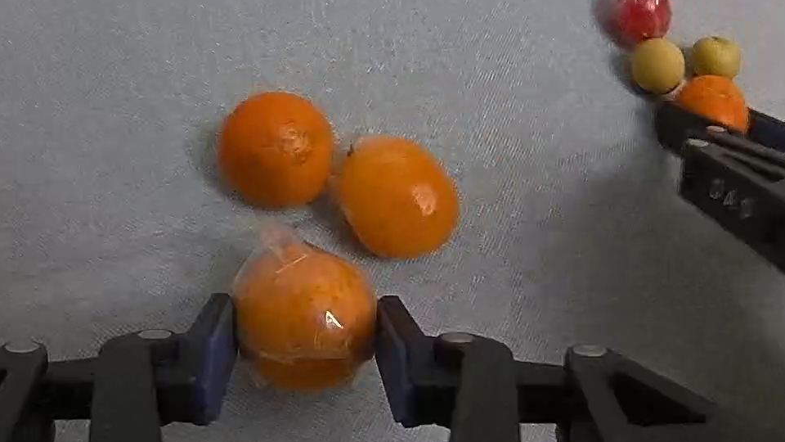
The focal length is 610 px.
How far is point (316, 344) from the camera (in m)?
0.128
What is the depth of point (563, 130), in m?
0.227
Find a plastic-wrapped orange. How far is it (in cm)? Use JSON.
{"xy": [307, 320], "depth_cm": 12.9}
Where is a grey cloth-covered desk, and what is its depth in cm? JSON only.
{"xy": [0, 107], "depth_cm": 21.3}
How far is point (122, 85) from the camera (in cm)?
22.2
